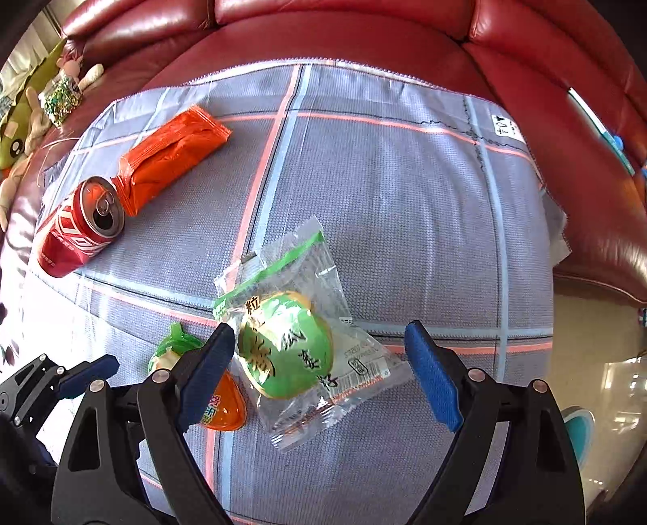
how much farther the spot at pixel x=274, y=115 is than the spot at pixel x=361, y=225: 3.2 centimeters
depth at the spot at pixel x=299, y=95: 18.5 centimeters
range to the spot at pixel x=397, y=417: 11.5 centimeters
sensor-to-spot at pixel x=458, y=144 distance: 16.2 centimeters
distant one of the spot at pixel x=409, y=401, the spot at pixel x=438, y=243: the spot at pixel x=438, y=243
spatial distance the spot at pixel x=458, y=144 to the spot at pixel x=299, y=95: 14.2 centimeters
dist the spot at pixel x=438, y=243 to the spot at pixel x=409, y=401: 9.6 centimeters
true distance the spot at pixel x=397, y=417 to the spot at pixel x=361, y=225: 11.6 centimeters
